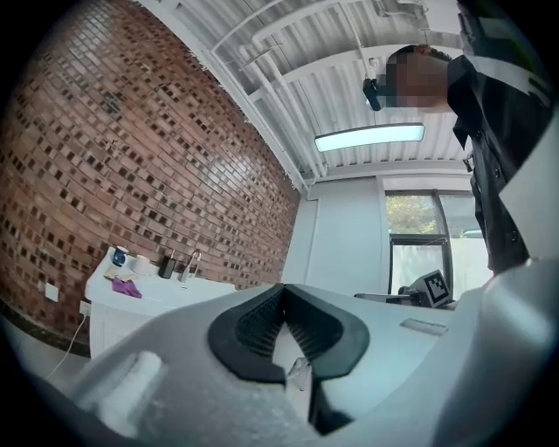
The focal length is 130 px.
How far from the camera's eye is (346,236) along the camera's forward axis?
1653 millimetres

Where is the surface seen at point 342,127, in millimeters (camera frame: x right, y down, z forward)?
(832, -1242, 1450)

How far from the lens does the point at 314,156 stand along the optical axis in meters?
1.80

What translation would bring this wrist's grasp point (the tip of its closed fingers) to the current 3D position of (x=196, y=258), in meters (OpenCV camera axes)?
(-0.641, 0.240, 0.763)

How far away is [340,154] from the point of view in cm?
186.9

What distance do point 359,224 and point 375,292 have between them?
2.846ft

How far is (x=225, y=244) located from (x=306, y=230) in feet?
4.12

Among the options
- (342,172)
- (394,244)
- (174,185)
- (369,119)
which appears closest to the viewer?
(174,185)

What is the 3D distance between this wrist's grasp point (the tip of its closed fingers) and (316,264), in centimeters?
173.0

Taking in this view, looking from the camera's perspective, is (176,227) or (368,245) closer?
(176,227)

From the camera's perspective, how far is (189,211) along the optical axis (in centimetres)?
83.9

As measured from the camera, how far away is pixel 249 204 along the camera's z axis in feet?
4.39

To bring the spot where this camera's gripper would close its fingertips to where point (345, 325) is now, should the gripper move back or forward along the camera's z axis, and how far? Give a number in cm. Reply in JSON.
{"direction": "back", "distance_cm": 5.9}

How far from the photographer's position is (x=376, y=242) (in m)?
1.42

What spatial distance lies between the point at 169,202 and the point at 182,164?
0.958ft

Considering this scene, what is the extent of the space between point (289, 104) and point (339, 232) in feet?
5.93

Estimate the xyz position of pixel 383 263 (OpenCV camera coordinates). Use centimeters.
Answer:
(118.6, 49.8, 124.7)

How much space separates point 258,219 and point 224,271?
2.126ft

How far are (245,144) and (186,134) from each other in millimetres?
628

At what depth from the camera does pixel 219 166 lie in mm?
1034

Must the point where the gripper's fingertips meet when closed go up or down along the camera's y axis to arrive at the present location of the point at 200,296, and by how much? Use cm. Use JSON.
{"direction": "down", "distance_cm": 46.3}

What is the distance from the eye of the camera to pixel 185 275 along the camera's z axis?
29.13 inches

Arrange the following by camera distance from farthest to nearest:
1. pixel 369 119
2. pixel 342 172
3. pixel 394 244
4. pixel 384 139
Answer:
1. pixel 342 172
2. pixel 394 244
3. pixel 369 119
4. pixel 384 139

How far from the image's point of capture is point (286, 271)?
72.41 inches

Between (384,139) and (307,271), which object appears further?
(307,271)

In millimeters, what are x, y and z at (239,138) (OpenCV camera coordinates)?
(-414, -834, 1191)

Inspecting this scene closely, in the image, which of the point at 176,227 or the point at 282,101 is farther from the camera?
the point at 282,101
